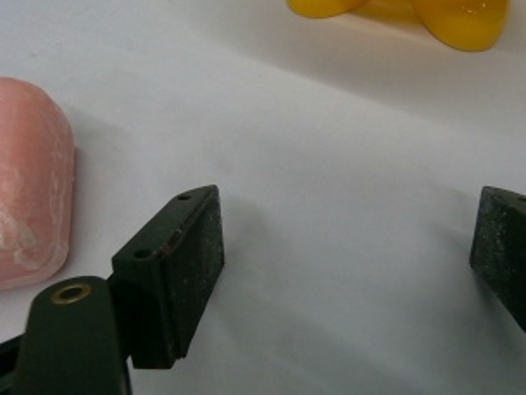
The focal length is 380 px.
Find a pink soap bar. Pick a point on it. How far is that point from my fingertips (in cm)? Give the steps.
Where the fingertips would meet: at (346, 220), depth: about 11.2 cm
Pink soap bar: at (11, 130), depth: about 9.2 cm
Ahead = object depth - fingertip depth = 9.2 - 11.2 = -2.0 cm
Right of the fingertips: about -8.4 cm
Down from the fingertips: about -2.3 cm
Distance = sqrt(ahead^2 + right^2 + down^2) = sqrt((-2.0)^2 + (-8.4)^2 + (-2.3)^2) = 8.9 cm
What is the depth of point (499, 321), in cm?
9.6
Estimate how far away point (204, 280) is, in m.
0.080
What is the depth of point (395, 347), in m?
0.093
